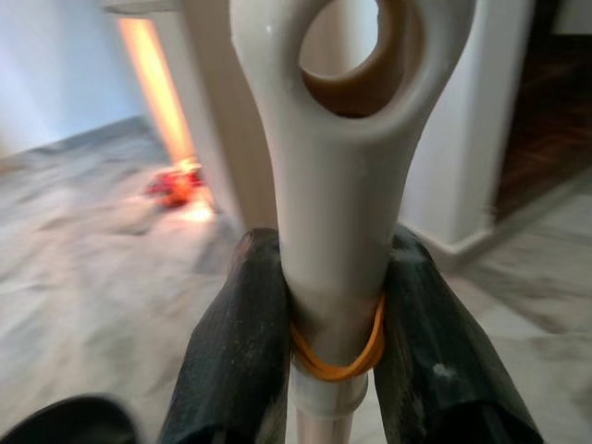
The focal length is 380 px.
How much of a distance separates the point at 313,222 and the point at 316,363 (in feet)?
0.105

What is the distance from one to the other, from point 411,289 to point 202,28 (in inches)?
38.51

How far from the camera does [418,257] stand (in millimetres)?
73

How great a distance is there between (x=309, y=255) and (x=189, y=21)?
3.172 feet

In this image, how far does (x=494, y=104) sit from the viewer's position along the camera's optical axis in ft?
2.916

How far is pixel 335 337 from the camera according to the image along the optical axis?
74 millimetres

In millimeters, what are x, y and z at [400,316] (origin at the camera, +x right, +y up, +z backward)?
(17, -16, -64)

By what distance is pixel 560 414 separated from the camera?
0.811 meters

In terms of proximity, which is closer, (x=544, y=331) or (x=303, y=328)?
(x=303, y=328)

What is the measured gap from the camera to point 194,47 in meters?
0.900

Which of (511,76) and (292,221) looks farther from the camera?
(511,76)

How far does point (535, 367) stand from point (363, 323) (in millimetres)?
1007

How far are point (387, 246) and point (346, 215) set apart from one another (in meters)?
0.012

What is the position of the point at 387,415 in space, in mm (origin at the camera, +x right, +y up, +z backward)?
(16, -36, -70)

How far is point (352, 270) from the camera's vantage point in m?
0.066

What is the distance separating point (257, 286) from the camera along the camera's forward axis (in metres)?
0.066

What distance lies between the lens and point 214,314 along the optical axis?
6.4cm

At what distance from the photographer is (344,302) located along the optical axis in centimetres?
7.0

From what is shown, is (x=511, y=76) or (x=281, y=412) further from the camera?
(x=511, y=76)

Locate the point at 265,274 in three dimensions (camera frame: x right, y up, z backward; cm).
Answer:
(-0.6, -1.0, -7.0)

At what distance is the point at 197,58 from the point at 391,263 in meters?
0.971
